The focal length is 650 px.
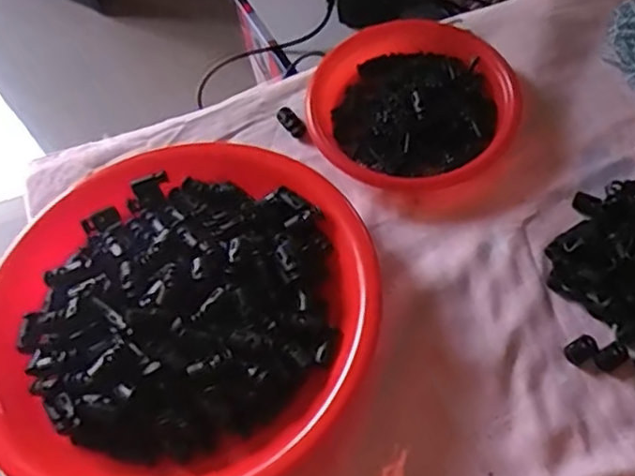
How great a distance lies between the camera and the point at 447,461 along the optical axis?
15.34 inches

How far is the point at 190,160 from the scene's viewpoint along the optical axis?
0.49 meters

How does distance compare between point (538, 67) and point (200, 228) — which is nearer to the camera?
point (200, 228)

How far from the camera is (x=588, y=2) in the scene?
56.0cm

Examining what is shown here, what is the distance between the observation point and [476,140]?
1.615 feet

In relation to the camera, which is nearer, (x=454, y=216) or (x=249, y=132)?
(x=454, y=216)

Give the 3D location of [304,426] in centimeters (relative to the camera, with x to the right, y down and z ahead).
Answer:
(-0.7, 11.0, 38.0)

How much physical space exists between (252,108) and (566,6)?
0.946ft

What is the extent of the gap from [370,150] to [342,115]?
39 millimetres

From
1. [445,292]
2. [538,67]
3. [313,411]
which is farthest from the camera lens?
[538,67]

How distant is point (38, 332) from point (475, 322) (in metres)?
0.29

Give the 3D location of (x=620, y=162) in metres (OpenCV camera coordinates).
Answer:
(0.231, -0.057, 0.481)

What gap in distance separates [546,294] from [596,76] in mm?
205

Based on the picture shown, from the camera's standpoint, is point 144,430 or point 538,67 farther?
point 538,67

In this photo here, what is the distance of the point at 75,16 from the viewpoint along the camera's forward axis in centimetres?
148.5

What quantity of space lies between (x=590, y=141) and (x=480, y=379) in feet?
0.69

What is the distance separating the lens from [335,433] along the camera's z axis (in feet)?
1.22

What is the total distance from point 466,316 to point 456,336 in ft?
0.06

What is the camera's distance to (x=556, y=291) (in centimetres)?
43.6

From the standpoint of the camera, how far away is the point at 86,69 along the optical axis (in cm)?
159.6

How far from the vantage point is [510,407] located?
1.324 feet

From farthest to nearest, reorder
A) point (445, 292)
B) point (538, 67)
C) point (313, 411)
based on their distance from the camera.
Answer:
point (538, 67)
point (445, 292)
point (313, 411)

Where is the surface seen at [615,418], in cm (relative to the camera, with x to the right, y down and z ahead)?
(18.6, 11.3, 39.4)
